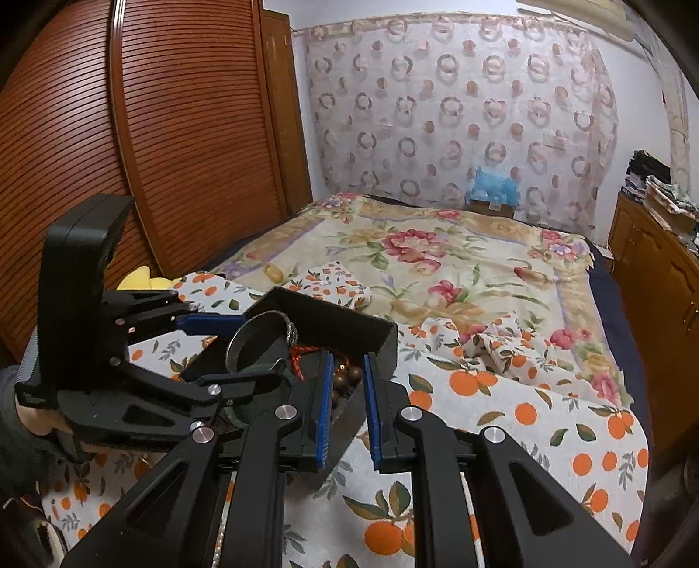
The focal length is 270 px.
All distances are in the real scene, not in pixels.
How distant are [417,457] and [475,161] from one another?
1.977 metres

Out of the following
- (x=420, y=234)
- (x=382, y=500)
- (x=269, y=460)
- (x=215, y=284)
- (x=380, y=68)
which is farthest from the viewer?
(x=380, y=68)

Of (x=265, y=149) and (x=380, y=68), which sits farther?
(x=380, y=68)

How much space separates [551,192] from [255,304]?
1.956 metres

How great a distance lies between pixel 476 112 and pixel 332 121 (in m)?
1.107

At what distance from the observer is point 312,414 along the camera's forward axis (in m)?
0.080

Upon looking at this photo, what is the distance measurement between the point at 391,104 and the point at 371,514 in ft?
6.872

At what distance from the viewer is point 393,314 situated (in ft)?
2.240

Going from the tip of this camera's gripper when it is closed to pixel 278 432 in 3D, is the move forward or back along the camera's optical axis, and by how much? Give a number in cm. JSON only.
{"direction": "back", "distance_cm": 6.1}

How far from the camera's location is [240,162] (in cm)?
100.1

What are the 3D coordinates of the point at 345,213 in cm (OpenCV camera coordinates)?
(-1.2, -39.4, 126.5)

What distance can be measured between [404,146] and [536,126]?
98.5cm

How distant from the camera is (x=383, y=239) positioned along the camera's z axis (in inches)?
41.65

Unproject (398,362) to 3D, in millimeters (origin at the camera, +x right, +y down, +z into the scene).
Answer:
(45, 61, 236)

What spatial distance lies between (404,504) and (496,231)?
1147 millimetres

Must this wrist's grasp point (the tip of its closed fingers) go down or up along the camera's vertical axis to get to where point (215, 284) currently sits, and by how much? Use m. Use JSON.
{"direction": "up", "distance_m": 0.053}

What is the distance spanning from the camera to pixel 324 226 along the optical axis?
1158 mm

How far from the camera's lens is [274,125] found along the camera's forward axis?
1.072 m

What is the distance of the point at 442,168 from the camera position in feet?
5.560

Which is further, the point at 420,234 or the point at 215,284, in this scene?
the point at 420,234

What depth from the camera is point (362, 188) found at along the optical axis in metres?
2.088

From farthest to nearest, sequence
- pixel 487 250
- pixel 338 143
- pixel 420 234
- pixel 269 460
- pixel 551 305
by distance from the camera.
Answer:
1. pixel 338 143
2. pixel 420 234
3. pixel 487 250
4. pixel 551 305
5. pixel 269 460

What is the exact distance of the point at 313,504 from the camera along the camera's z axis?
14.5 centimetres

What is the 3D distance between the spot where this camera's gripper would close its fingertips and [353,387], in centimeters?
8.8

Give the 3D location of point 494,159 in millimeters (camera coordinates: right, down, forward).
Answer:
(1001, -924, 1475)

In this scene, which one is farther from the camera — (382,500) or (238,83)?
(238,83)

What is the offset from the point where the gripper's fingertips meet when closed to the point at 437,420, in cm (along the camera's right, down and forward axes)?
(2.7, 0.3, -5.5)
